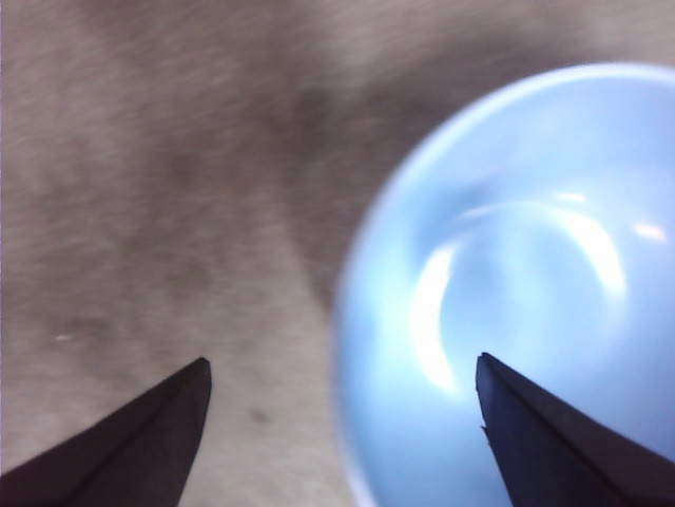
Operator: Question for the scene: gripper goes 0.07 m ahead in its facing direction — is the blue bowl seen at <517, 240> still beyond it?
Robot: no
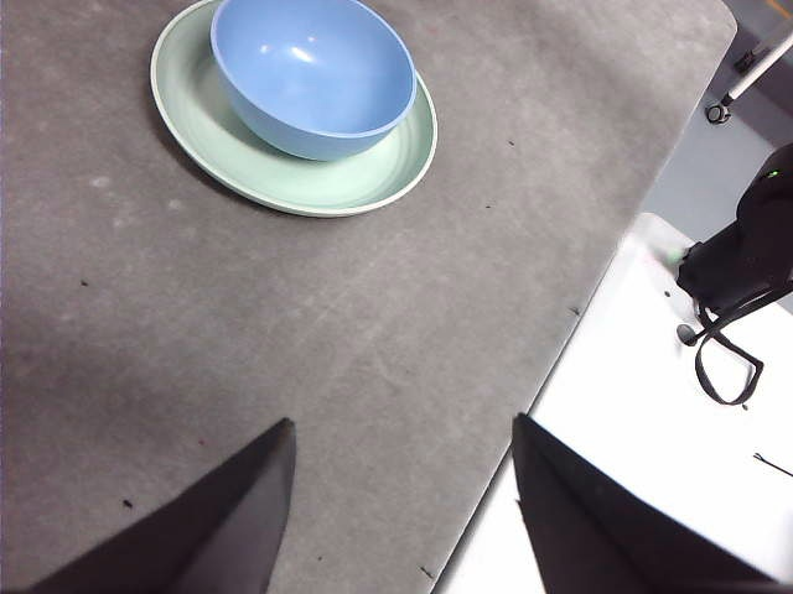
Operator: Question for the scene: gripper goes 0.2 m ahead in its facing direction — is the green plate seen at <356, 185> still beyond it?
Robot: yes
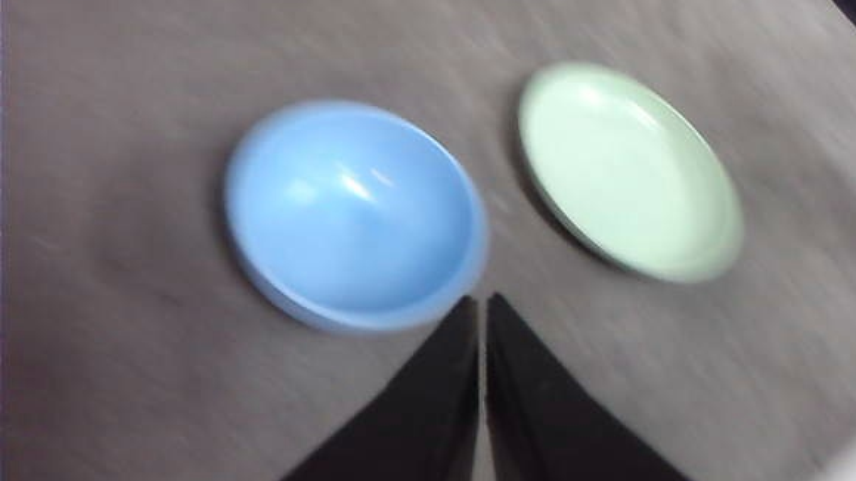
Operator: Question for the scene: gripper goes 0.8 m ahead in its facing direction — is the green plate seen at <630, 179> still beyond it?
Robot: no
